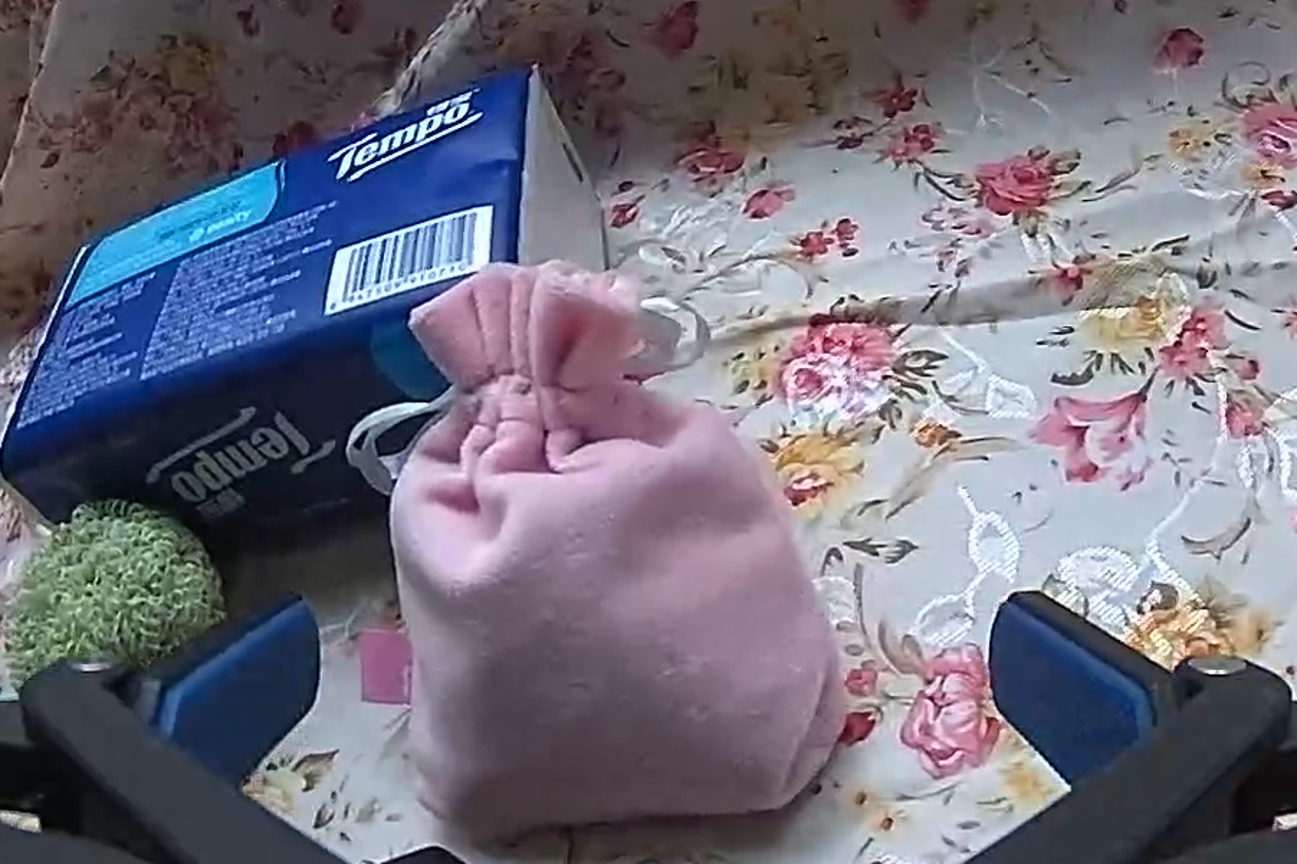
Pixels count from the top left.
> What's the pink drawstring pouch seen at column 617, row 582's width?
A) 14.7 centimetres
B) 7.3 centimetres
B
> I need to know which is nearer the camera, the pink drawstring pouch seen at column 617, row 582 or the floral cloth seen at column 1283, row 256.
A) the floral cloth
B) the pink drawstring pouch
B
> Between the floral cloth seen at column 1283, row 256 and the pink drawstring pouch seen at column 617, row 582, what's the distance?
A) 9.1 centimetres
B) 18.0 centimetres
B
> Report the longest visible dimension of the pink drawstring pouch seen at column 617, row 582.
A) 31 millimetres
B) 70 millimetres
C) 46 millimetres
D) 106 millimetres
D
